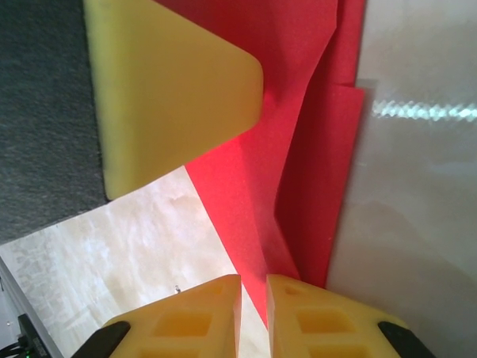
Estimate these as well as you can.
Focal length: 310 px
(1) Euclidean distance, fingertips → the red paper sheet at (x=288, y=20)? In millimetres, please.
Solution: 74 mm.
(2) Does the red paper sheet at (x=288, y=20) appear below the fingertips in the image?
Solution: No.
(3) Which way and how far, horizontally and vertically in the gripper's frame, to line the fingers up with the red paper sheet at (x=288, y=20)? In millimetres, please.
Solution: Right: 8 mm, up: 73 mm.
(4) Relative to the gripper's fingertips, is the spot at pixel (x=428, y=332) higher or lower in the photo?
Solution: Lower.
